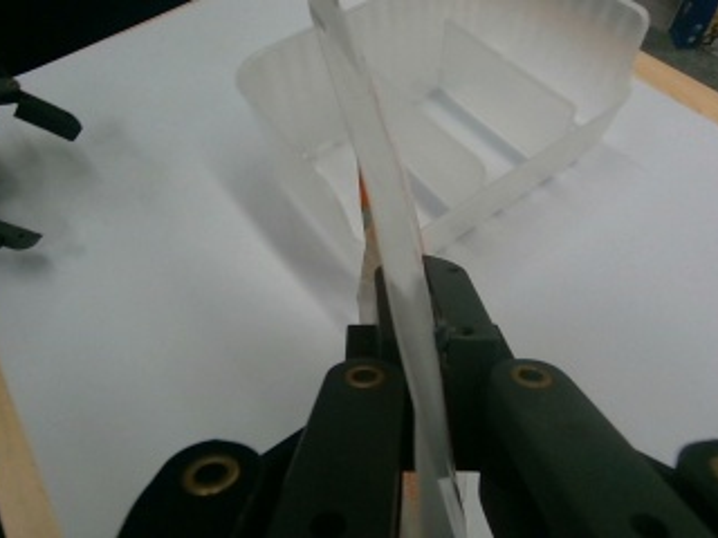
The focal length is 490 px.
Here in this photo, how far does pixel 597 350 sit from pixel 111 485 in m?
0.283

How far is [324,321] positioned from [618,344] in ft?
0.578

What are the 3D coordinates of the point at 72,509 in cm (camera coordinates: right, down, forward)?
(-15.2, 12.8, 26.0)

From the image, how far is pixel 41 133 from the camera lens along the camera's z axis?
40.8cm

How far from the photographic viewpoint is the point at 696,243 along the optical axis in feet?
1.023

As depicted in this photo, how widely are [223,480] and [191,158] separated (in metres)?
0.363

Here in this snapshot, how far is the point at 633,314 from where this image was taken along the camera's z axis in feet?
0.952

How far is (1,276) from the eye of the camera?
1.114 ft

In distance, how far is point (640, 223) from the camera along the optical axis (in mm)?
322

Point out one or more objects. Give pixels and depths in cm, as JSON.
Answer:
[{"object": "bin", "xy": [483, 101], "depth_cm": 36.9}]

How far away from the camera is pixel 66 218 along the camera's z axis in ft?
1.185

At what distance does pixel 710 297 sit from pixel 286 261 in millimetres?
269

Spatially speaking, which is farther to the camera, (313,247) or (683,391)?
(313,247)

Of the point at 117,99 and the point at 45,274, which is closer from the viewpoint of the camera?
the point at 45,274

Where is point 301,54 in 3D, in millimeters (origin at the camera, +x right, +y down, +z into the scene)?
(-36, -136, 311)

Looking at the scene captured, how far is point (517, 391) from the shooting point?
68mm

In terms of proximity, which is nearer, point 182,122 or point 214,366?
point 214,366

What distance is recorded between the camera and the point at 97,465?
0.271 m
